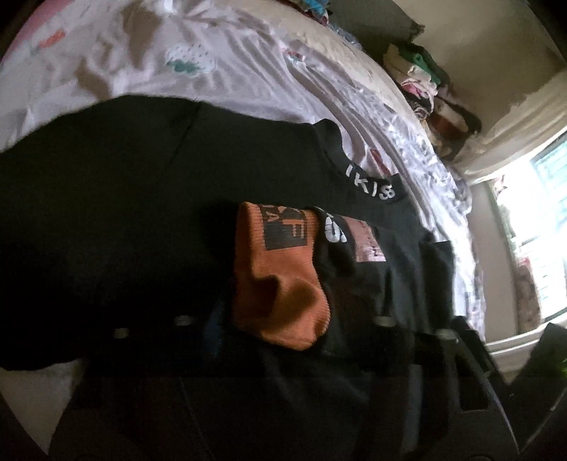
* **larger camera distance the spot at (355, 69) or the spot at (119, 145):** the spot at (355, 69)
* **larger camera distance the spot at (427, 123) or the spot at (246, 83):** the spot at (427, 123)
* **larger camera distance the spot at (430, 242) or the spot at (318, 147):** the spot at (430, 242)
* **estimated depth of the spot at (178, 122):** 116 mm
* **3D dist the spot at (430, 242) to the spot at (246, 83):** 322 mm
